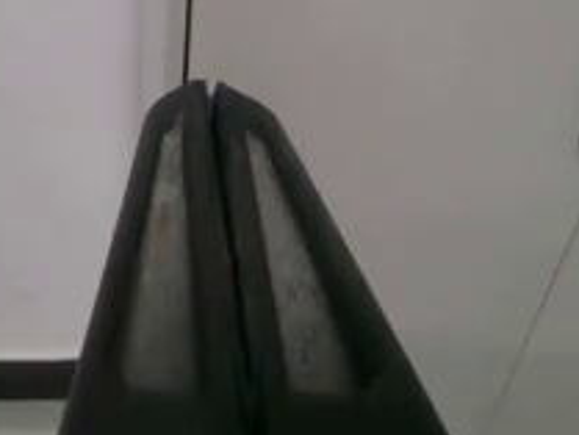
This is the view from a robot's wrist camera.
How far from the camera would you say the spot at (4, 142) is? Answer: approximately 71.5 centimetres
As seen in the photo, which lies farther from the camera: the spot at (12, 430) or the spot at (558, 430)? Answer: the spot at (12, 430)
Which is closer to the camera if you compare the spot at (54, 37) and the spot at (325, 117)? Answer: the spot at (325, 117)
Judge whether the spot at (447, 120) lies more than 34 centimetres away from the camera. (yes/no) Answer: yes
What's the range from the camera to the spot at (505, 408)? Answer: approximately 65.3 centimetres
